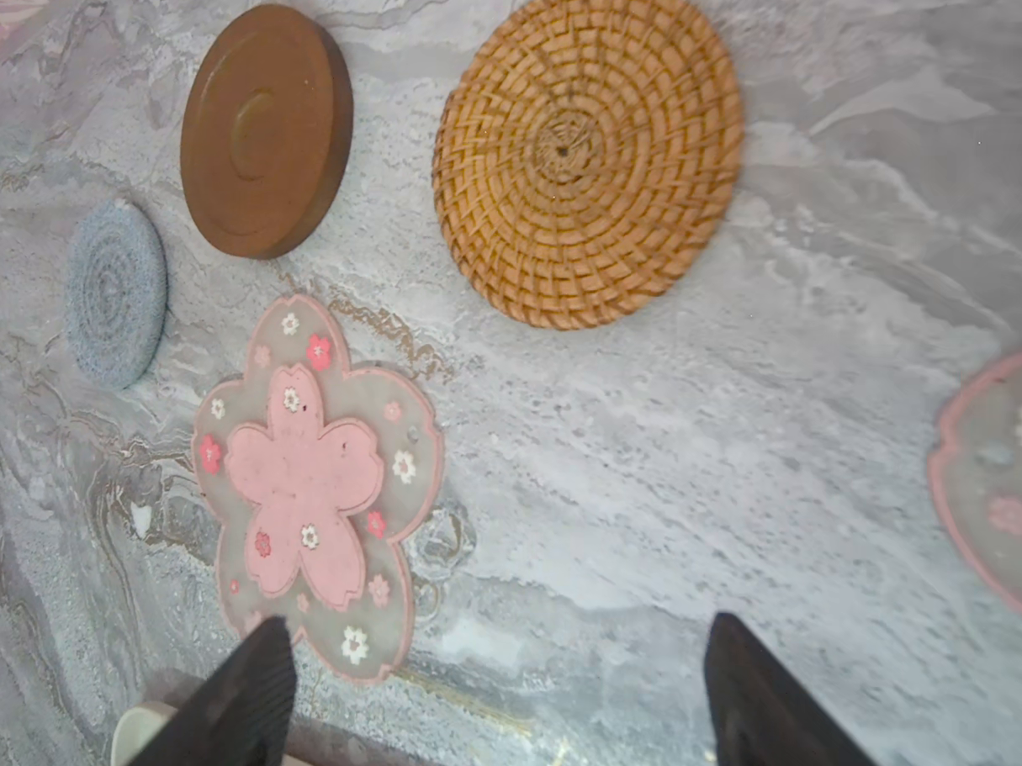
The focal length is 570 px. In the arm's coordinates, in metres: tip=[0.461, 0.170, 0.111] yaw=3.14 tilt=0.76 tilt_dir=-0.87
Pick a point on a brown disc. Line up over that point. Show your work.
Brown disc: pixel (267, 121)
Spot straight below the gripper: (646, 523)
Gap right in the picture ≈ -0.169 m
Gap up in the picture ≈ 0.154 m
Picture right, in the arm's axes = (cos(yaw), sin(yaw)) = (cos(3.14), sin(3.14)) = (-1.000, 0.002)
Picture up, in the arm's axes = (-sin(yaw), cos(yaw)) = (-0.002, -1.000)
Move = gap right × picture right + gap up × picture up = -0.169 × (-1.000, 0.002) + 0.154 × (-0.002, -1.000) = (0.169, -0.154) m
New position = tip + move = (0.461, 0.170) + (0.169, -0.154) = (0.630, 0.016) m
Length of the move = √(0.169² + (-0.154)²) = 0.229 m
Already lined up (within 0.02 m)? 0.229 ≥ 0.02, so no
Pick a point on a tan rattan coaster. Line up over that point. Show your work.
Tan rattan coaster: pixel (587, 145)
Spot straight below the gripper: (646, 523)
Gap right in the picture ≈ -0.014 m
Gap up in the picture ≈ 0.112 m
Picture right, in the arm's axes = (cos(yaw), sin(yaw)) = (cos(3.14), sin(3.14)) = (-1.000, 0.002)
Picture up, in the arm's axes = (-sin(yaw), cos(yaw)) = (-0.002, -1.000)
Move = gap right × picture right + gap up × picture up = -0.014 × (-1.000, 0.002) + 0.112 × (-0.002, -1.000) = (0.014, -0.112) m
New position = tip + move = (0.461, 0.170) + (0.014, -0.112) = (0.475, 0.058) m
Length of the move = √(0.014² + (-0.112)²) = 0.113 m
Already lined up (within 0.02 m)? 0.113 ≥ 0.02, so no
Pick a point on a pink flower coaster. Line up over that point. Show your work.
Pink flower coaster: pixel (318, 447)
Spot straight below the gripper: (646, 523)
Gap right in the picture ≈ -0.142 m
Gap up in the picture ≈ 0.014 m
Picture right, in the arm's axes = (cos(yaw), sin(yaw)) = (cos(3.14), sin(3.14)) = (-1.000, 0.002)
Picture up, in the arm's axes = (-sin(yaw), cos(yaw)) = (-0.002, -1.000)
Move = gap right × picture right + gap up × picture up = -0.142 × (-1.000, 0.002) + 0.014 × (-0.002, -1.000) = (0.142, -0.014) m
New position = tip + move = (0.461, 0.170) + (0.142, -0.014) = (0.603, 0.156) m
Length of the move = √(0.142² + (-0.014)²) = 0.143 m
Already lined up (within 0.02 m)? 0.143 ≥ 0.02, so no
